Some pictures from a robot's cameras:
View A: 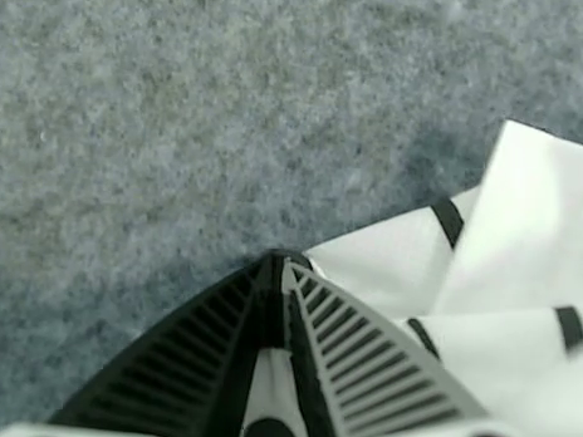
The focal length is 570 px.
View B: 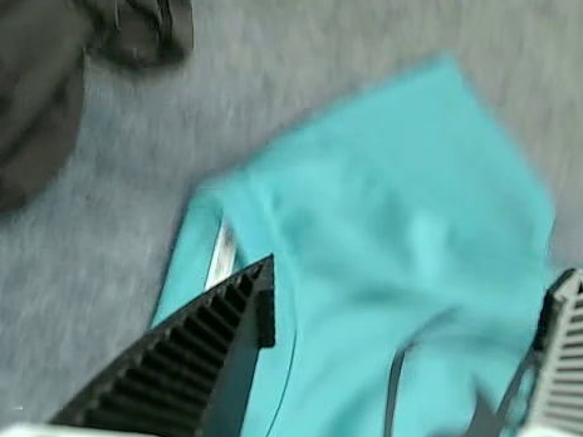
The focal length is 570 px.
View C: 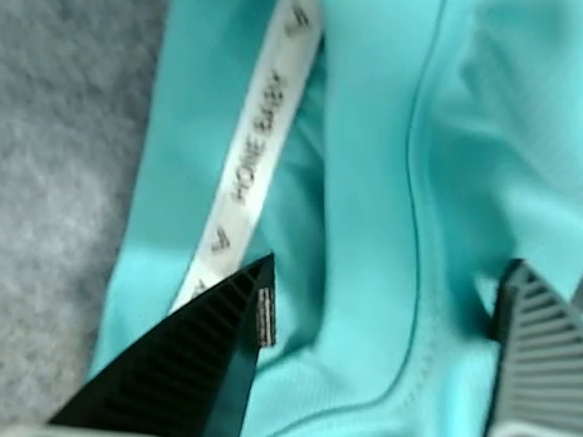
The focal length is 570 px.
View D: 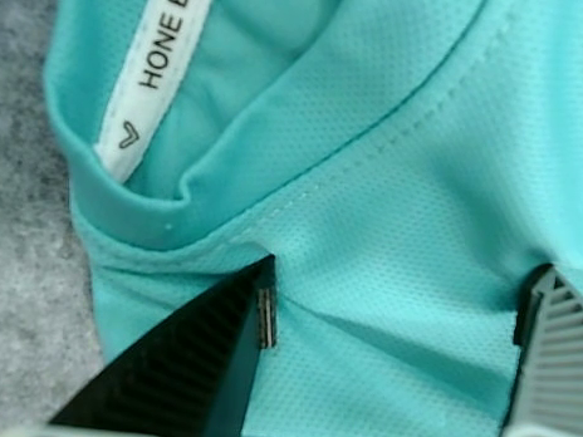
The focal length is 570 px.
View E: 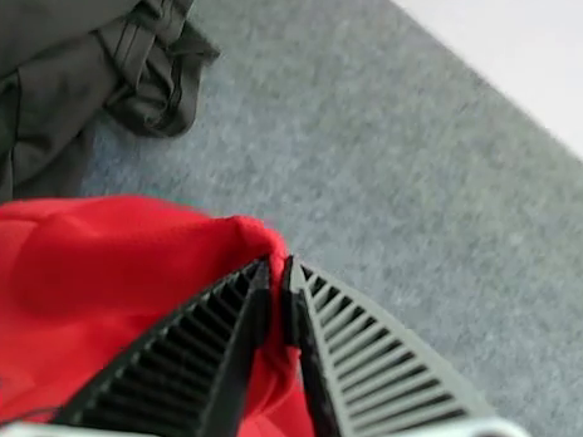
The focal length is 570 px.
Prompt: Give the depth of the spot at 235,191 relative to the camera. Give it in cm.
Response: Depth: 34.0 cm.

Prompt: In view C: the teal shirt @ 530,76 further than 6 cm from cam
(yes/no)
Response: yes

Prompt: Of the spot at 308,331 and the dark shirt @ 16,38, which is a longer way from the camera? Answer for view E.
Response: It's the dark shirt @ 16,38.

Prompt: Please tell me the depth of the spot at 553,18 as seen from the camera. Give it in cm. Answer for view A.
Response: 12.9 cm from the camera.

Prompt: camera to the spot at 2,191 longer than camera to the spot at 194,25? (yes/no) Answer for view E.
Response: no

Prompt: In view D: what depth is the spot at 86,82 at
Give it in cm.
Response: About 10.3 cm from the camera.

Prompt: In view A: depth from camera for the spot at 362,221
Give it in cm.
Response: I'd say 12.3 cm.

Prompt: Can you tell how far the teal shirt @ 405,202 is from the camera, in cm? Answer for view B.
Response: That's 28.2 cm.

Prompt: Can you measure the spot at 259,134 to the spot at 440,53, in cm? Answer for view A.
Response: Just about 4.5 cm.

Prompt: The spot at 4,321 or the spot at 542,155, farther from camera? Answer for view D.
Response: The spot at 4,321, I'd say.

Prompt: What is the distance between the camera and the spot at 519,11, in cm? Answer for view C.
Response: Looks like 10.1 cm.

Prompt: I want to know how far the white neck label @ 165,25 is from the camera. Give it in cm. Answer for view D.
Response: It's about 10.0 cm away.

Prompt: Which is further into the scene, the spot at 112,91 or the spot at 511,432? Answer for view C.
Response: The spot at 112,91 is deeper.

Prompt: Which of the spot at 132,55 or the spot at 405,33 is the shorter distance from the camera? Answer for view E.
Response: The spot at 132,55 is closer.

